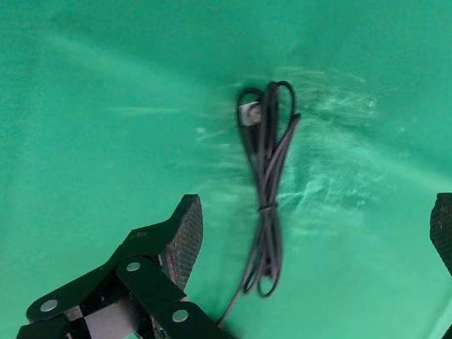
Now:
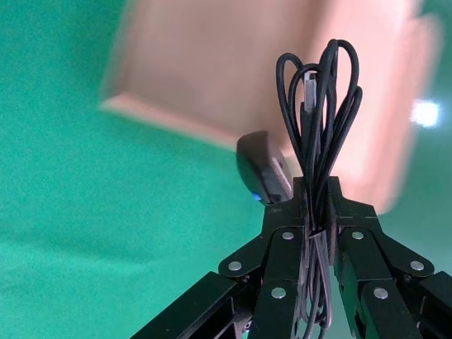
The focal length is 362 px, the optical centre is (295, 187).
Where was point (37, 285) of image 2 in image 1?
[399, 211]
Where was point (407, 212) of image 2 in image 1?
out of view
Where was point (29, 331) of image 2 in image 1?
[380, 265]
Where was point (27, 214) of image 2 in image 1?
[408, 117]
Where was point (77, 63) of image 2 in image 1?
out of view
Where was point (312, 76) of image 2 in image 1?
moved
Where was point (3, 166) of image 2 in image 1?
[397, 47]
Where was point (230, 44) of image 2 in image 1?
out of view
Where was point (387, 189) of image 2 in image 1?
out of view
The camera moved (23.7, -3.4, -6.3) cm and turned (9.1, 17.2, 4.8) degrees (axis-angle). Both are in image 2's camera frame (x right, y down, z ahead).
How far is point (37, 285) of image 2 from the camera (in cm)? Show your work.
Match in image 1: (399, 211)
Lens distortion: small
Corrected for the turn = (399, 211) rotated by (-9.1, -17.2, -4.8) degrees = (293, 264)
Shift in x = 293 − 37 = 256 px
Pixels from centre = 293 − 295 = -2 px
Depth = (focal length × move right − pixels from centre × move ahead) / shift = (362 × 23.7 − (-2) × (-6.3)) / 256 = (8579.4 − 12.6) / 256 = 8566.8 / 256 = 33.5 cm
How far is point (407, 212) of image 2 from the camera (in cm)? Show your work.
Match in image 1: out of view, so can't triangulate
Estimated depth ≈ 55.1 cm
